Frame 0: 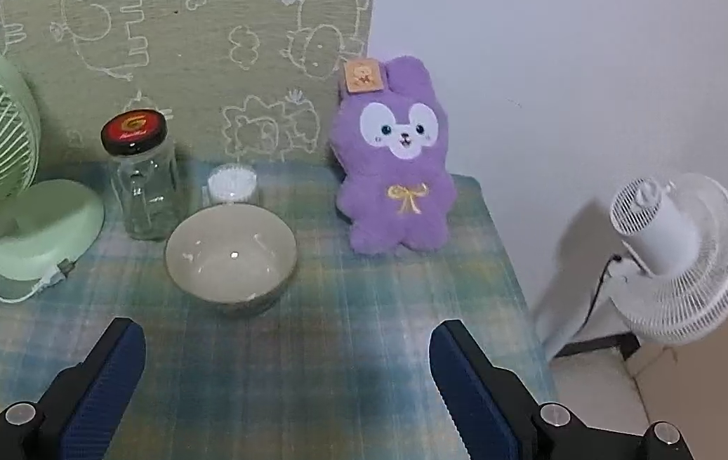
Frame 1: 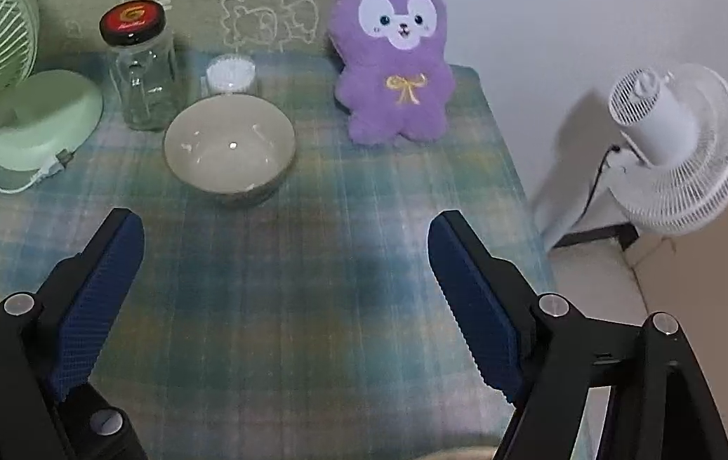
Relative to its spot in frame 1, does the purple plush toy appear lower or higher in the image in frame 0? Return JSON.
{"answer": "lower"}
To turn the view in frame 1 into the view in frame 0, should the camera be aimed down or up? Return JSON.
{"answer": "up"}
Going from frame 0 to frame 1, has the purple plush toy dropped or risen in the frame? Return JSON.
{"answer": "risen"}
